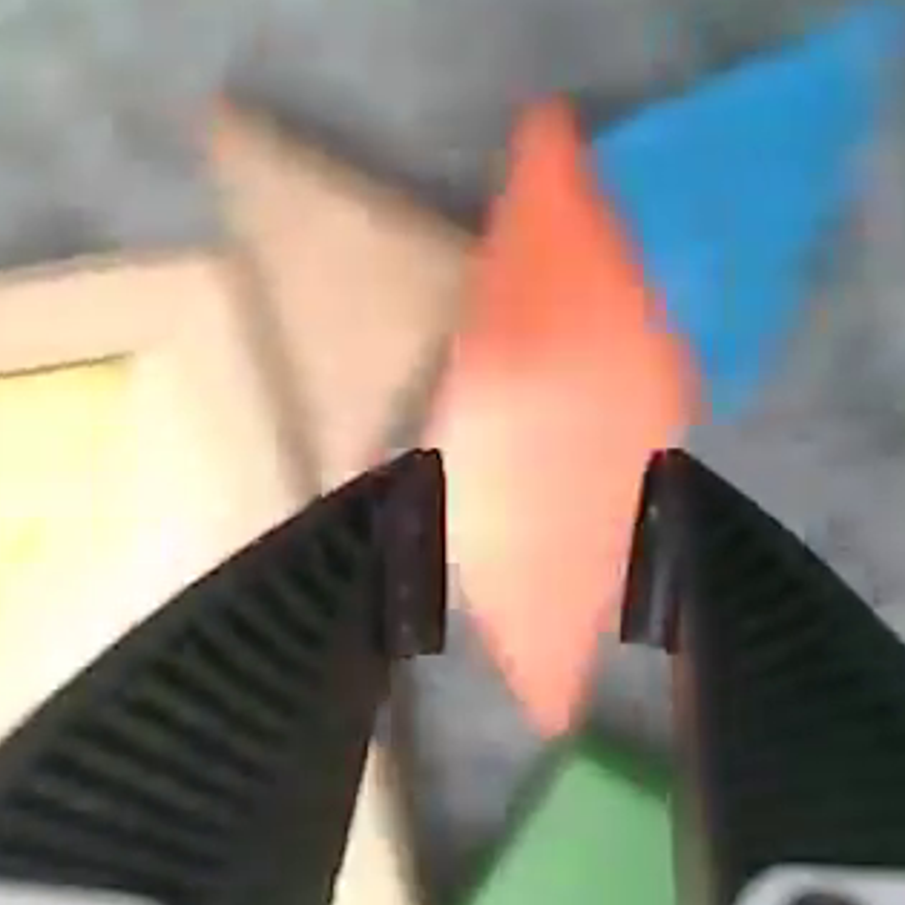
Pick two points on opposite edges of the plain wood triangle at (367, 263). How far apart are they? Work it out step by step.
True size ≈ 2.4 cm
Endpoints: (264, 297), (460, 233)
Size in pixels = √((460 − 264)² + (297 − 233)²) = 206 px
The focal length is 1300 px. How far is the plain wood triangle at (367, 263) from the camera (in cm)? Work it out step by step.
Depth = focal length × true size / size in pixels = 1300 × 2.4 / 206 = 15.1 cm
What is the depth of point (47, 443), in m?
0.155
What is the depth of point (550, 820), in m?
0.164
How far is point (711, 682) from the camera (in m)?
0.096
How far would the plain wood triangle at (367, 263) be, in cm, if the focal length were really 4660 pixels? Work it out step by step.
Depth = focal length × true size / size in pixels = 4660 × 2.4 / 206 = 54.3 cm
